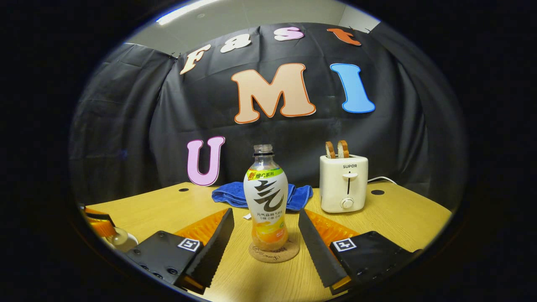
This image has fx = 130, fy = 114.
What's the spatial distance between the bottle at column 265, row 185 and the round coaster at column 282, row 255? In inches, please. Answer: Roughly 6.8 inches.
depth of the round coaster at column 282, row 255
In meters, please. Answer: 0.185 meters or so.
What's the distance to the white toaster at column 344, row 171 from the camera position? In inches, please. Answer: That's 11.8 inches.
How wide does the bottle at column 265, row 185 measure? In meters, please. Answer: Around 0.061 meters, I'd say.
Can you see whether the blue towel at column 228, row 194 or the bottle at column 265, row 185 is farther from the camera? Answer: I think the blue towel.
